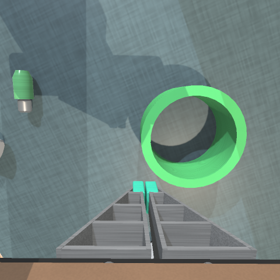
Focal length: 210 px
I wonder if the plug seen at x=23, y=90 is further away from the camera than pixel x=188, y=143.
no
I wonder if pixel x=181, y=11 is further away from the camera than pixel x=12, y=182.
no
What's the 3D distance the plug seen at x=23, y=90 to pixel x=98, y=92 in centimeters? Roughly is fine.
about 7 cm
How far does the camera sit from pixel x=110, y=56 in centimeters? Roughly is fine.
about 21 cm
